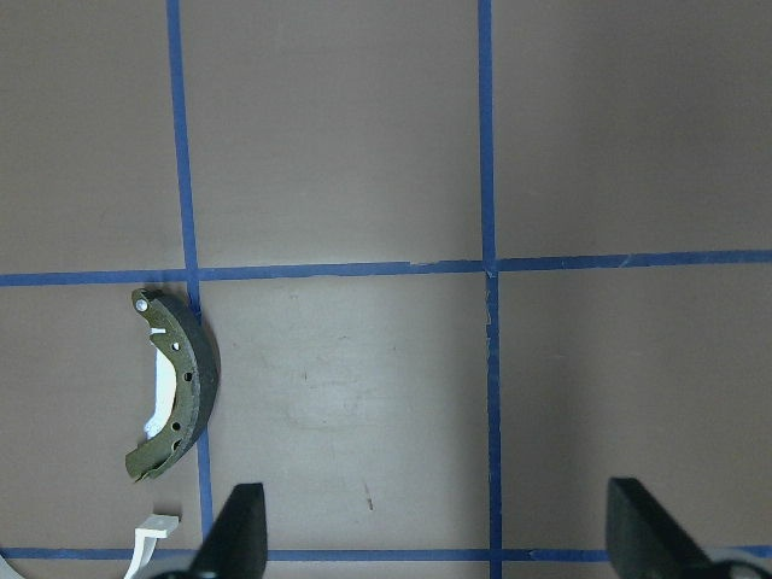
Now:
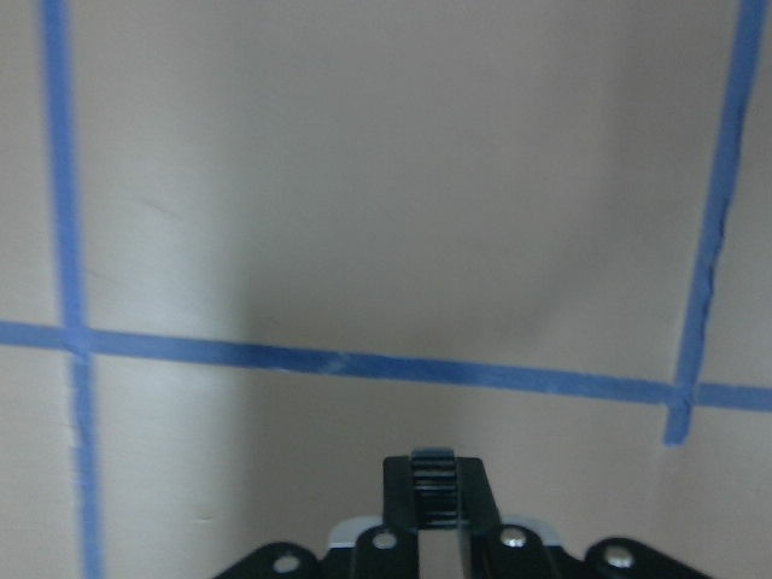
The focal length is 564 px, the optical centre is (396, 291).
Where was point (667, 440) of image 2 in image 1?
out of view
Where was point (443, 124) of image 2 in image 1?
[686, 115]
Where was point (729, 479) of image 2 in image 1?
out of view
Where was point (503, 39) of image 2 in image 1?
[713, 71]
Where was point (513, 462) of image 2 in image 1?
[737, 291]
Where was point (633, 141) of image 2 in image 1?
out of view
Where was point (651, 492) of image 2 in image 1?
out of view
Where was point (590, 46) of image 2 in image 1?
[756, 69]
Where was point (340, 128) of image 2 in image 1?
[635, 123]
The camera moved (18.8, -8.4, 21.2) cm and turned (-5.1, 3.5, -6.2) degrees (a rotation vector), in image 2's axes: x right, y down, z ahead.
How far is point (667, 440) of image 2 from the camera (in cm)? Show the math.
In image 1: out of view, so can't triangulate
Depth by eye ≈ 23.4 cm
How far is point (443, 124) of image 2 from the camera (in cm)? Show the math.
In image 1: (686, 115)
Lens distortion: small
With the camera's turn undone = (686, 115) rotated by (5.1, -3.5, 6.2) degrees = (671, 96)
Disparity in x = 671 - 443 = 228 px
Pixels from centre = 671 - 396 = 275 px
Depth = (focal length · move right - pixels from centre · move ahead) / disparity = (564 · 18.8 - 275 · 21.2) / 228 = (10603.2 - 5830) / 228 = 4773.2 / 228 = 20.9 cm
